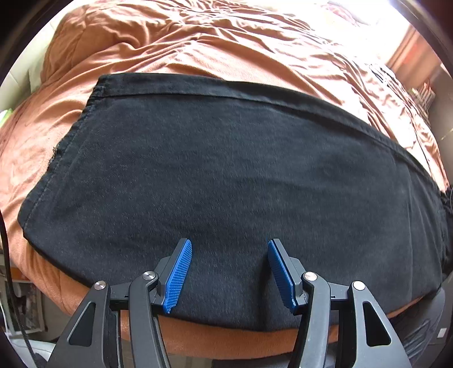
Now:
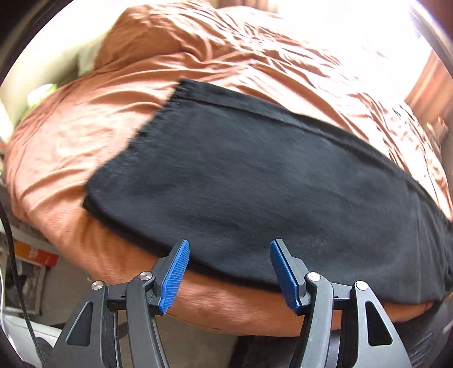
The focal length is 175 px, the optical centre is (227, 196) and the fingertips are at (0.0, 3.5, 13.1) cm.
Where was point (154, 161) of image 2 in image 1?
[66, 181]
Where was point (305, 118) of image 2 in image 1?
[245, 86]
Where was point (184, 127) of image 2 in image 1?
[96, 133]
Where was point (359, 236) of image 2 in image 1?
[322, 237]
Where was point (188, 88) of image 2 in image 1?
[105, 84]
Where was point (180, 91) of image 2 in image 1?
[97, 91]
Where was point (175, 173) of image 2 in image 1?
[84, 192]
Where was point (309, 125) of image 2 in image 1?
[250, 93]
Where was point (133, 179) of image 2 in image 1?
[53, 206]
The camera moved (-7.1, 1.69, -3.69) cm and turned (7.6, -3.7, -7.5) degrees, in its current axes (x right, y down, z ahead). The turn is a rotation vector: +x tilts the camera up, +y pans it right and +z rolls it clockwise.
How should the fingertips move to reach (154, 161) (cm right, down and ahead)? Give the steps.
Same point in image 1: (66, 181)
Lens distortion: too large to triangulate
Depth ≈ 16.4 cm
Right of the camera ≈ -7.4 cm
Down from the camera ≈ -3.6 cm
From the fingertips = (right, down, depth) - fingertips = (-7.4, -3.6, 16.4) - (0.0, 3.5, 13.1) = (-7.4, -7.1, 3.3) cm
Between the fingers? no
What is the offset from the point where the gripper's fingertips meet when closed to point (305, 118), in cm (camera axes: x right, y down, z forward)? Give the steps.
Same point in image 1: (245, 86)
Lens distortion: too large to triangulate
Depth ≈ 23.1 cm
Right of the camera ≈ 12.0 cm
Down from the camera ≈ -12.0 cm
From the fingertips = (right, down, depth) - fingertips = (12.0, -12.0, 23.1) - (0.0, 3.5, 13.1) = (12.0, -15.5, 10.0) cm
Between the fingers? no
